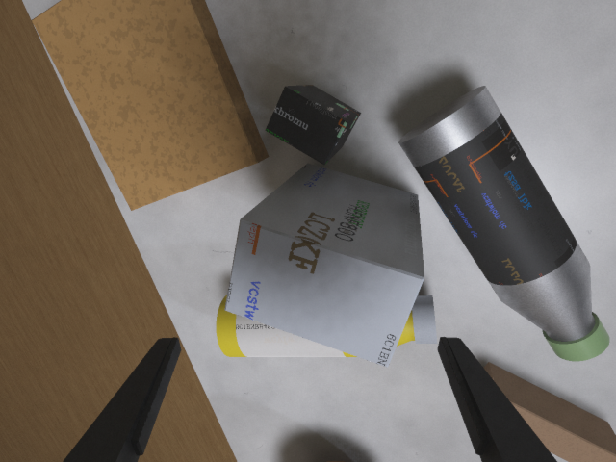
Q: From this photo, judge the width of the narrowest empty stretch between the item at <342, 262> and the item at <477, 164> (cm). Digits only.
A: 1
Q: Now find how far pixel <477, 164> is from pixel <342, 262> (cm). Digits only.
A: 9
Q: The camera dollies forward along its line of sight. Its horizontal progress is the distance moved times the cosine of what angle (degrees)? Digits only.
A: 65
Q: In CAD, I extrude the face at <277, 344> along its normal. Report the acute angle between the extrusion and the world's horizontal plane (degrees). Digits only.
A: 87
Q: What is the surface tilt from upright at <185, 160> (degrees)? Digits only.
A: 90
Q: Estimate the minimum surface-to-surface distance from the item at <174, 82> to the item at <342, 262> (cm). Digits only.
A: 3
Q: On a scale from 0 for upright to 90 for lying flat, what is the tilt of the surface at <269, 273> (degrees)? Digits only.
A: 90
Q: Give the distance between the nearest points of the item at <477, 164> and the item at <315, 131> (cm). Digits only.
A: 3
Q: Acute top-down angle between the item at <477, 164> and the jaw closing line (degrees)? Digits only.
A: 54
